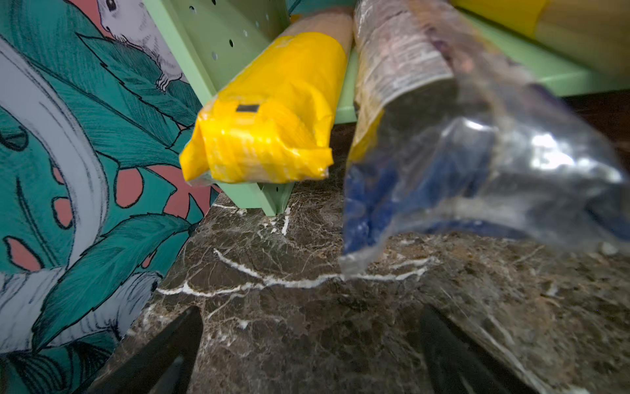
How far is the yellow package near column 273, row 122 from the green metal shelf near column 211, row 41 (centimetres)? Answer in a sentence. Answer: That's roughly 13.8 cm.
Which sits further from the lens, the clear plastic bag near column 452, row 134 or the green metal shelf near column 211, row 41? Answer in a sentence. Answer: The green metal shelf is the more distant one.
